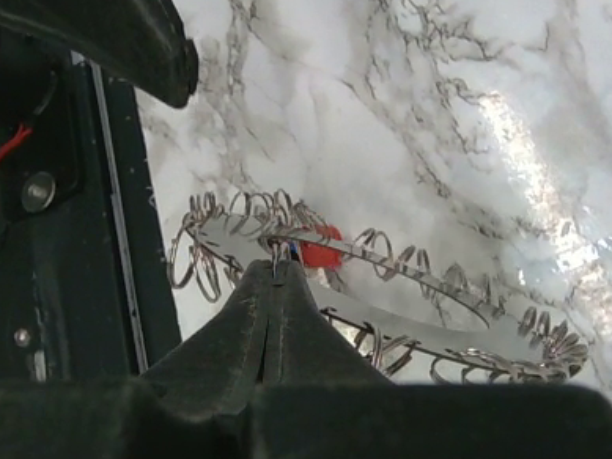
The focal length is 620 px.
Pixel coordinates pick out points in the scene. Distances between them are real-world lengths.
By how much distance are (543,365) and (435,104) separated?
0.149 m

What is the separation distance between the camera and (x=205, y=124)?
40.3cm

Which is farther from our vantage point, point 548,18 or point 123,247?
point 123,247

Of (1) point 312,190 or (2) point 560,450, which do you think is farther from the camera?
(1) point 312,190

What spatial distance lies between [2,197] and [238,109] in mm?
194

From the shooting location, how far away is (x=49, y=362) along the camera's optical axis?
0.397m

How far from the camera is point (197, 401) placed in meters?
0.071

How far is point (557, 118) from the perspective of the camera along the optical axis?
0.314 metres

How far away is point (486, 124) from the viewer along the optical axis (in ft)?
1.076

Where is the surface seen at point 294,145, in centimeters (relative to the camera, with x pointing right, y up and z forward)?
(-0.7, 5.1, 37.2)

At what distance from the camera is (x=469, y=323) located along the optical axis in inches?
12.00

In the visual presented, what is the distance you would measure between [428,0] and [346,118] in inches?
3.41

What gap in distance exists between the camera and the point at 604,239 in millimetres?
291

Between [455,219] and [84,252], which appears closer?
[455,219]

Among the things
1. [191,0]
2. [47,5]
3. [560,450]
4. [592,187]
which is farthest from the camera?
[191,0]

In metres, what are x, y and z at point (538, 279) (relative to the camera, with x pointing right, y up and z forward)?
(0.112, -0.023, 0.298)

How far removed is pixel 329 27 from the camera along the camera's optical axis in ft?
1.262

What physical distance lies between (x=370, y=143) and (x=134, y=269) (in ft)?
0.558

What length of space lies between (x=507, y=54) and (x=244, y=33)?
0.572 feet

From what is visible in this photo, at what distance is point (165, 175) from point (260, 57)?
0.325 feet

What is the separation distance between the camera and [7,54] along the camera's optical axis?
1.360 feet

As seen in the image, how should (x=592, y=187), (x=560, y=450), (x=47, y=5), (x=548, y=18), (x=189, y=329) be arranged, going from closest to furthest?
(x=560, y=450)
(x=47, y=5)
(x=592, y=187)
(x=548, y=18)
(x=189, y=329)

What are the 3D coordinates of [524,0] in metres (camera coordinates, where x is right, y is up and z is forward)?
(0.122, 0.128, 0.338)
